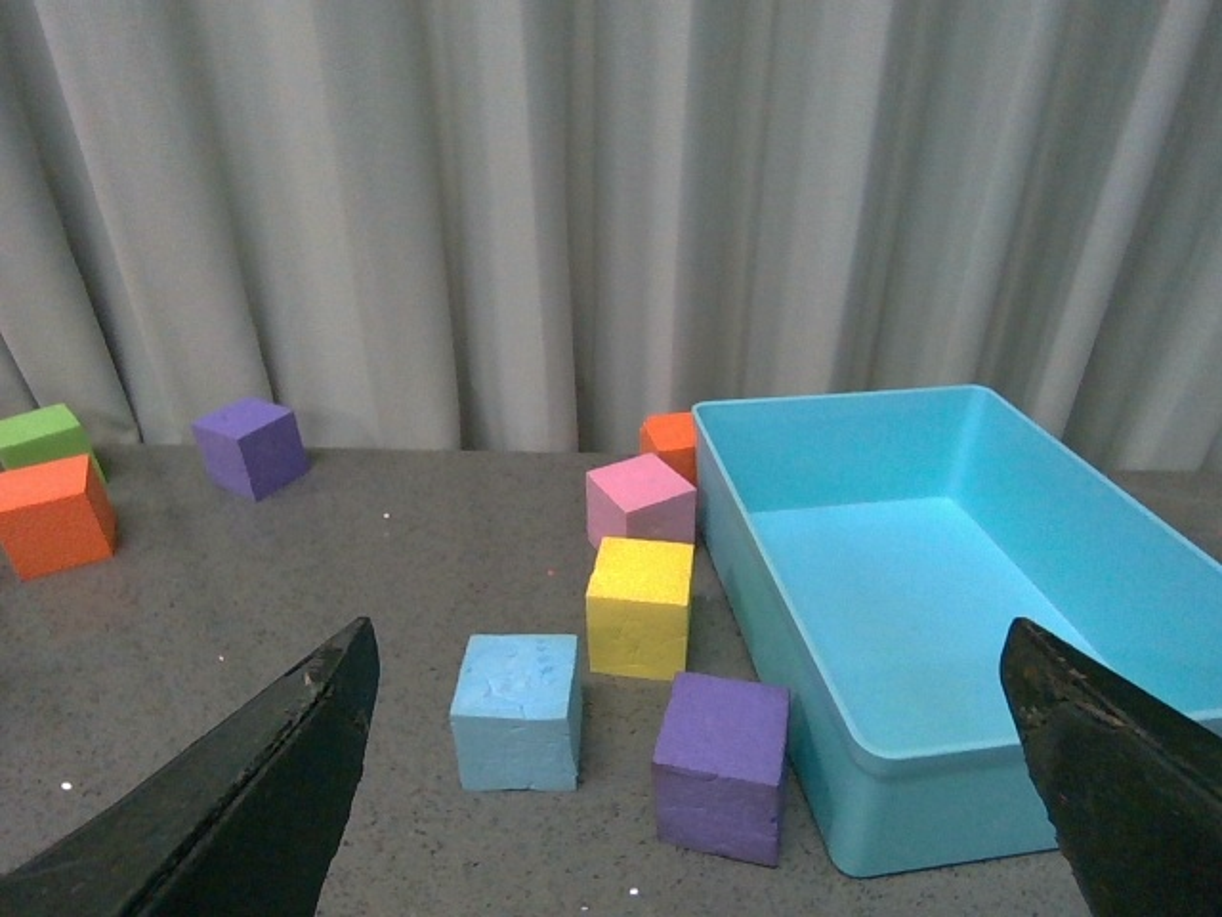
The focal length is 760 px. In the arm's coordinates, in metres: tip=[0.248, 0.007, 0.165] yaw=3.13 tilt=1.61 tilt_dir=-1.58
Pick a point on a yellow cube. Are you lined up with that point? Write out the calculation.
Yellow cube: at (638, 597)
Going straight down, the gripper lands: below the picture
Offset right in the picture ≈ 0.001 m
Offset up in the picture ≈ 0.273 m
Picture right, in the arm's axes = (cos(yaw), sin(yaw)) = (cos(3.13), sin(3.13)) = (-1.000, 0.012)
Picture up, in the arm's axes = (-sin(yaw), cos(yaw)) = (-0.012, -1.000)
Move = offset right * picture right + offset up * picture up = 0.001 * (-1.000, 0.012) + 0.273 * (-0.012, -1.000) = (-0.004, -0.273) m
Goal = tip + move = (0.248, 0.007) + (-0.004, -0.273) = (0.244, -0.266) m
Length of the move = sqrt((-0.004)^2 + (-0.273)^2) = 0.273 m
Lined up (within 0.02 m)? 0.273 >= 0.02, so no
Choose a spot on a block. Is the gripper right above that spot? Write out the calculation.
Block: at (718, 753)
Going straight down, the gripper lands: below the picture
Offset right in the picture ≈ 0.034 m
Offset up in the picture ≈ 0.167 m
Picture right, in the arm's axes = (cos(yaw), sin(yaw)) = (cos(3.13), sin(3.13)) = (-1.000, 0.012)
Picture up, in the arm's axes = (-sin(yaw), cos(yaw)) = (-0.012, -1.000)
Move = offset right * picture right + offset up * picture up = 0.034 * (-1.000, 0.012) + 0.167 * (-0.012, -1.000) = (-0.036, -0.167) m
Goal = tip + move = (0.248, 0.007) + (-0.036, -0.167) = (0.212, -0.160) m
Length of the move = sqrt((-0.036)^2 + (-0.167)^2) = 0.171 m
Lined up (within 0.02 m)? 0.171 >= 0.02, so no
